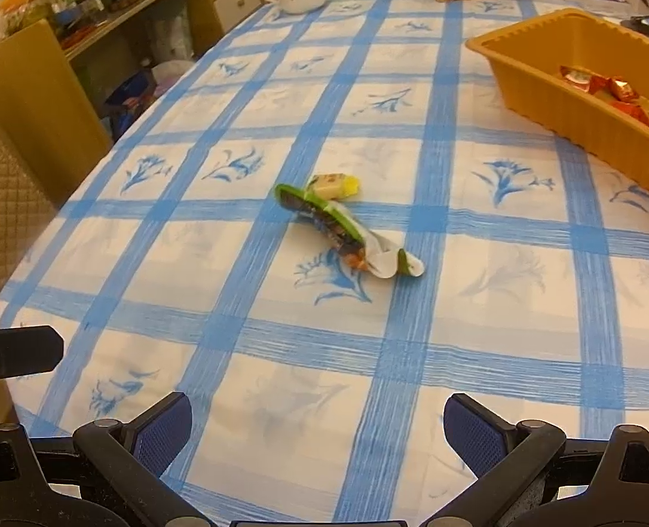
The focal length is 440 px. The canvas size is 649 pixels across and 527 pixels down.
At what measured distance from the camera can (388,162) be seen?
1.198 feet

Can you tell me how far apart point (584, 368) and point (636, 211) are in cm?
15.0

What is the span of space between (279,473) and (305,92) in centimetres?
39.9

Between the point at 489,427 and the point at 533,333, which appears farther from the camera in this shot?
the point at 533,333

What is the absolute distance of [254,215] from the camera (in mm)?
354

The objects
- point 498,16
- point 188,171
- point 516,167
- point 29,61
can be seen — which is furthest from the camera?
point 29,61

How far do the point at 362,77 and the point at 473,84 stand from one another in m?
0.12

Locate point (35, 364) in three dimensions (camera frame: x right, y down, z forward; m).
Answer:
(-0.115, 0.038, 0.148)

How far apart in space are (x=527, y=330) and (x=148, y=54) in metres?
1.52

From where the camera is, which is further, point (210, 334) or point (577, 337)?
point (210, 334)

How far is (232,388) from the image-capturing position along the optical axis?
0.26 metres

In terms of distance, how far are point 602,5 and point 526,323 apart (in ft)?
2.06

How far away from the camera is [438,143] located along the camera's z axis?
1.217 ft

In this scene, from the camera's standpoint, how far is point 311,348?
26.6cm

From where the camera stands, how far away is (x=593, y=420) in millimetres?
200

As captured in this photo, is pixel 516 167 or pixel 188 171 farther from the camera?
pixel 188 171

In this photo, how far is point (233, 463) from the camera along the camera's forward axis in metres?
0.23

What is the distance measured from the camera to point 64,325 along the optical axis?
0.32m

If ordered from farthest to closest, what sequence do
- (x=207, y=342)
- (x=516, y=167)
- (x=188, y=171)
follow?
1. (x=188, y=171)
2. (x=516, y=167)
3. (x=207, y=342)

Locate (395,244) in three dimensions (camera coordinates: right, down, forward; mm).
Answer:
(46, -12, 291)

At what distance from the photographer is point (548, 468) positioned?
0.07 meters

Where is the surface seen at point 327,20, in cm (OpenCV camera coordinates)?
(0.6, -38.1, 62.9)

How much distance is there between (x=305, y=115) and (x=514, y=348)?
310 millimetres
